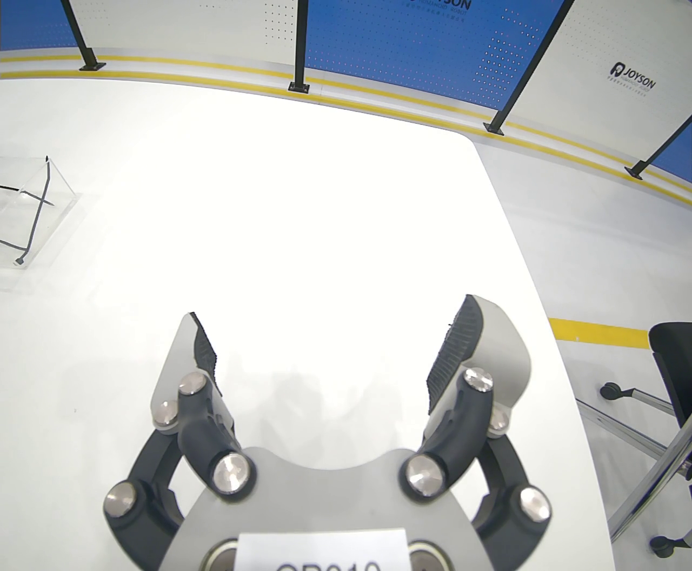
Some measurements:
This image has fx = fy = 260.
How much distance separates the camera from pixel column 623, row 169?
211.6 centimetres
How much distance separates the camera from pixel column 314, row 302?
23.3 centimetres
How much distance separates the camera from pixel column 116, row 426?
15.6 centimetres
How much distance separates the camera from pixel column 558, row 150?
202.5 centimetres
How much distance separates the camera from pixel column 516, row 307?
26.2 centimetres
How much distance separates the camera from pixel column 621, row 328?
107.5 centimetres
